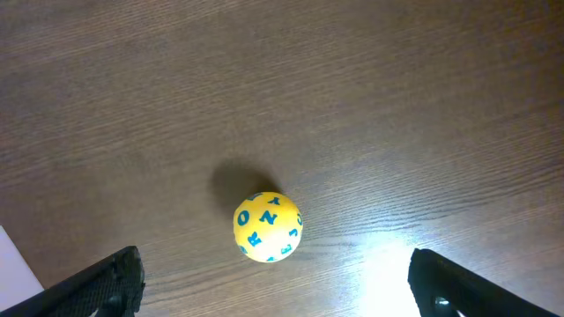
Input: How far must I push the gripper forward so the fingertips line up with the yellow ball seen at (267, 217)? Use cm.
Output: 13.2 cm
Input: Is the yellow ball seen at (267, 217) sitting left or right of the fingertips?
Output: Left
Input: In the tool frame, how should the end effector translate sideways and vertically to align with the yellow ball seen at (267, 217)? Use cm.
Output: 1.1 cm to the left; 7.9 cm down
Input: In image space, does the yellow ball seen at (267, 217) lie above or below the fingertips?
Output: Above
